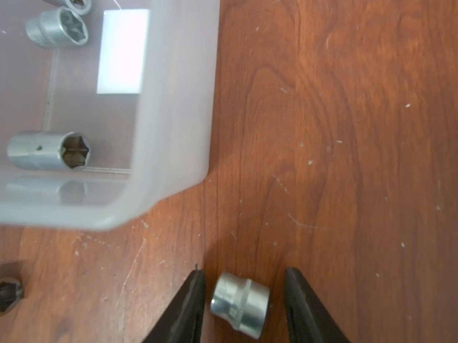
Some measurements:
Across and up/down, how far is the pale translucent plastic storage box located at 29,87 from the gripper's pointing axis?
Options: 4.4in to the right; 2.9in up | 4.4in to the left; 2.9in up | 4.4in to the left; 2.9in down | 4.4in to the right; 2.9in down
4.4in to the left; 2.9in up
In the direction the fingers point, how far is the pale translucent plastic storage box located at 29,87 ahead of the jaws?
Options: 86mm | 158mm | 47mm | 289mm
47mm
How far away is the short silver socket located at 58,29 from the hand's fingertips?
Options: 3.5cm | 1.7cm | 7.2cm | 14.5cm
14.5cm
